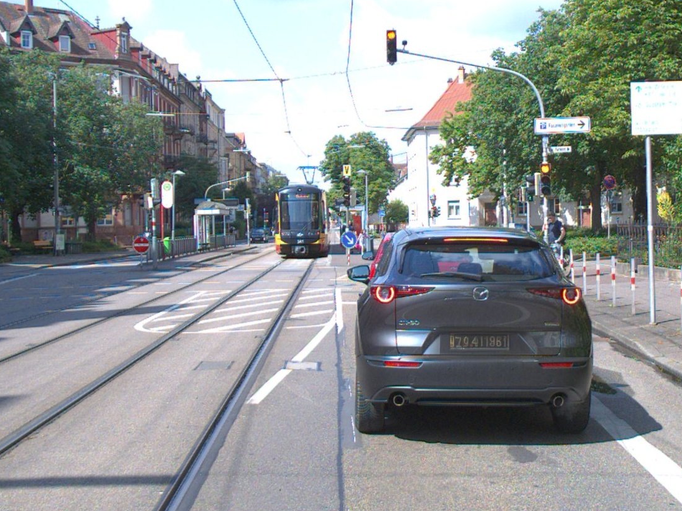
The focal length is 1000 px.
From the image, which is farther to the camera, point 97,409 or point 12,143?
point 12,143

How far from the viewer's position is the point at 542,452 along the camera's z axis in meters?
6.94

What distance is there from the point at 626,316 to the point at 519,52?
96.7ft

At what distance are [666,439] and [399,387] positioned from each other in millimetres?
2150

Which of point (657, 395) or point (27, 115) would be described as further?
point (27, 115)

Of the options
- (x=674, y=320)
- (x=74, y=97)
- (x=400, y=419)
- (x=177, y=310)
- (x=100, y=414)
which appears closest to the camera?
(x=400, y=419)

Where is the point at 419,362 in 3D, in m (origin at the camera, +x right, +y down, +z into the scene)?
(0.56, 0.73, 7.19)

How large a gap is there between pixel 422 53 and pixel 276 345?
15.1 m

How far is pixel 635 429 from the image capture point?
7721 mm

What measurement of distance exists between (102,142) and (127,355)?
60855 millimetres

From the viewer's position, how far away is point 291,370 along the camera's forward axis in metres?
11.0

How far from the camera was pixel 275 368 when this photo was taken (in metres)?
11.2

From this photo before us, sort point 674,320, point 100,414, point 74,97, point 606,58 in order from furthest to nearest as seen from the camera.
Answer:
1. point 74,97
2. point 606,58
3. point 674,320
4. point 100,414

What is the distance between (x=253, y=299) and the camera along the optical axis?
861 inches

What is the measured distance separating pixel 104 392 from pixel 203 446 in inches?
113

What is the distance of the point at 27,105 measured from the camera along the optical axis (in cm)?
5417

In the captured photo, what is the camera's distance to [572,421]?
7298 millimetres

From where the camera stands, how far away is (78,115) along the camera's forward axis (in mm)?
67621

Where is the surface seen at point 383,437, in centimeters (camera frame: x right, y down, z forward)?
(31, 123, 714)

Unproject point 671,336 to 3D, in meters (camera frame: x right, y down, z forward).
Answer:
(4.49, 1.05, 13.35)

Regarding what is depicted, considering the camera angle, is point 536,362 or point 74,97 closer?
point 536,362

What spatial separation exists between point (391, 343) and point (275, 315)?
10.9m

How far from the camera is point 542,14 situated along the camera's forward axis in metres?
53.4
